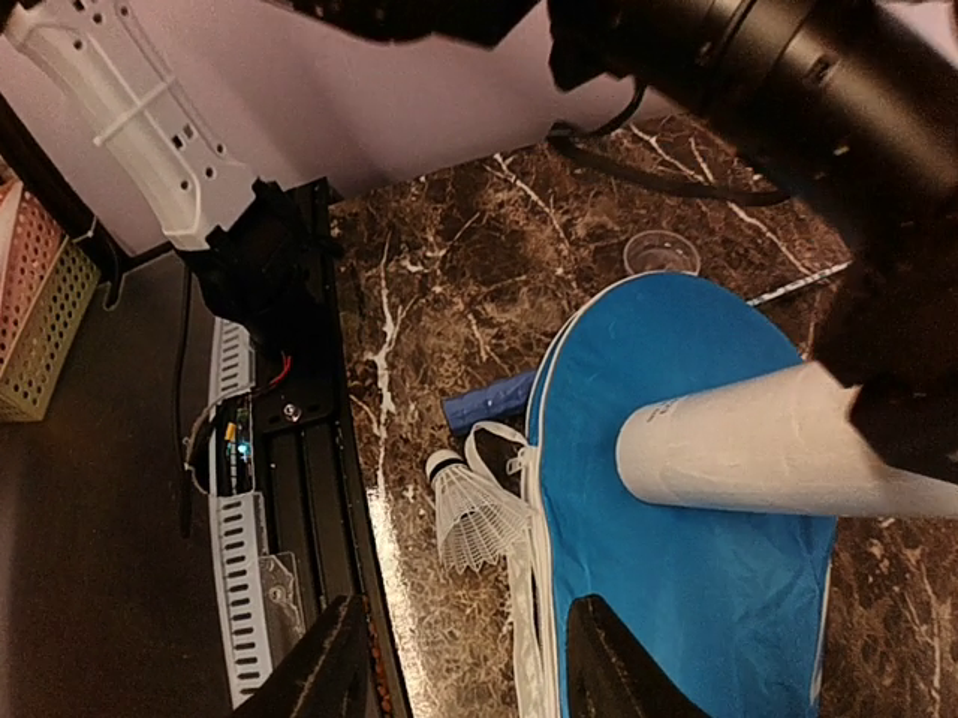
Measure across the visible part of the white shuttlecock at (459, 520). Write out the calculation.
Actual size ≈ 5.6 cm
Edges: (438, 551), (489, 478)
Size in the image = √((489 - 438)² + (551 - 478)²) = 89 px
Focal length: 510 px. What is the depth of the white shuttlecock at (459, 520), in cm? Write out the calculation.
Depth = focal length · actual size / size in the image = 510 · 5.6 / 89 = 32.1 cm
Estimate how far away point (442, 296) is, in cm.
43.2
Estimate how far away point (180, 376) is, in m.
0.44
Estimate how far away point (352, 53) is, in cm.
43.8
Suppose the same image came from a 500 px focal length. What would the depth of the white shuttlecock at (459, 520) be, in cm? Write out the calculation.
Depth = focal length · actual size / size in the image = 500 · 5.6 / 89 = 31.5 cm
